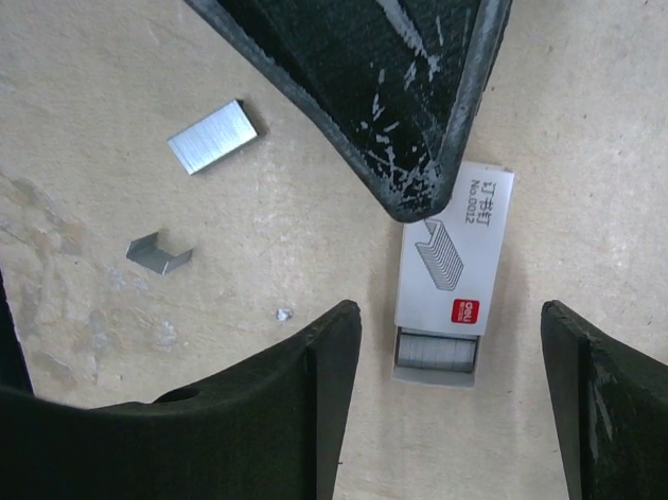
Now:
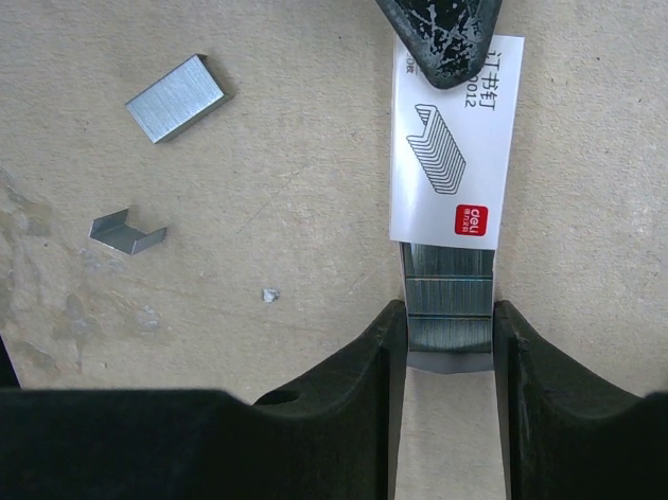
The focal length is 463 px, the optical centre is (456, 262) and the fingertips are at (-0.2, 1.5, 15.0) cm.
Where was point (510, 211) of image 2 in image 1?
[505, 251]
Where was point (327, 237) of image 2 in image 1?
[340, 263]
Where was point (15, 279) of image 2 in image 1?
[42, 294]
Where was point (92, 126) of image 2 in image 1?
[132, 157]
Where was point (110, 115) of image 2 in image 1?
[150, 148]
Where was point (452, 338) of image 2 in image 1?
[438, 355]
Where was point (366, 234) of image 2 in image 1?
[376, 261]
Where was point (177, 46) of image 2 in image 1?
[217, 91]
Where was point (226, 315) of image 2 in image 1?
[241, 331]
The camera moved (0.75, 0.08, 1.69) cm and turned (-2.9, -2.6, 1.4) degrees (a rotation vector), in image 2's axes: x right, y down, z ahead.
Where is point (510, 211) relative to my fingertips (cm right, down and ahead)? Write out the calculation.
Match in image 1: (505, 251)
Lens distortion: small
Corrected for the turn = (505, 251) rotated by (2.9, 2.6, -1.4) degrees = (526, 226)
Shift in x = 526 − 510 = 16 px
Pixels from centre = 526 − 456 = 70 px
Depth = (focal length × move right − pixels from centre × move ahead) ÷ shift = (463 × 0.75 − 70 × 1.69) ÷ 16 = (347.25 − 118.3) ÷ 16 = 228.95 ÷ 16 = 14.3 cm
Right of the camera = (x − centre x) × depth ÷ focal length = (510 − 456) × 14.3 ÷ 463 = 1.7 cm
Down from the camera = (y − centre y) × depth ÷ focal length = (211 − 262) × 14.3 ÷ 463 = -1.6 cm
From the fingertips = (right, down, depth) − fingertips = (1.7, -1.6, 14.3) − (-0.2, 1.5, 15.0) = (1.9, -3.1, -0.7) cm
Would the fingertips close on that exact spot? no
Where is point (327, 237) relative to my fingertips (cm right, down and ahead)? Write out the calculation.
Match in image 1: (340, 263)
Lens distortion: small
Corrected for the turn = (340, 263) rotated by (2.9, 2.6, -1.4) degrees = (362, 242)
Shift in x = 362 − 327 = 35 px
Pixels from centre = 362 − 456 = -94 px
Depth = (focal length × move right − pixels from centre × move ahead) ÷ shift = (463 × 0.75 − (-94) × 1.69) ÷ 35 = (347.25 − (-158.86)) ÷ 35 = 506.11 ÷ 35 = 14.5 cm
Right of the camera = (x − centre x) × depth ÷ focal length = (327 − 456) × 14.5 ÷ 463 = -4.0 cm
Down from the camera = (y − centre y) × depth ÷ focal length = (237 − 262) × 14.5 ÷ 463 = -0.8 cm
From the fingertips = (right, down, depth) − fingertips = (-4.0, -0.8, 14.5) − (-0.2, 1.5, 15.0) = (-3.8, -2.3, -0.5) cm
Would the fingertips close on that exact spot? maybe
